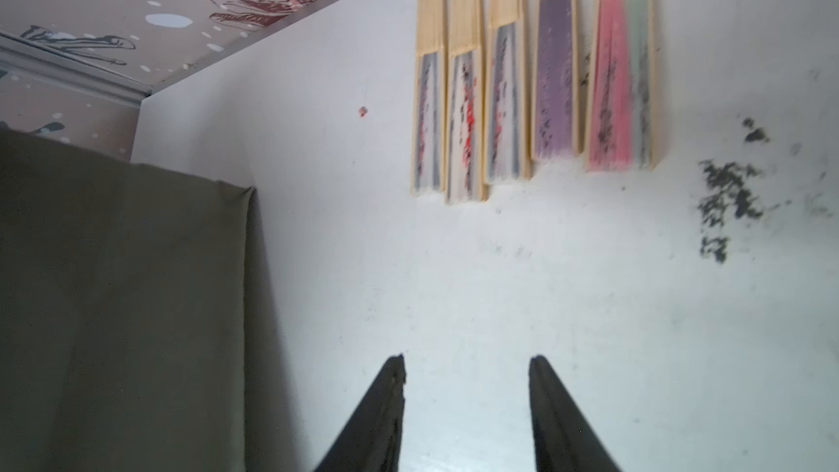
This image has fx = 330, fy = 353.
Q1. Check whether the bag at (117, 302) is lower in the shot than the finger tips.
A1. No.

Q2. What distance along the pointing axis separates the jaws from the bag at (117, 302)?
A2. About 11.2 centimetres.

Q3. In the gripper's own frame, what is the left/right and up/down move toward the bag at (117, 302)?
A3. 25.2 centimetres left, 8.7 centimetres down.

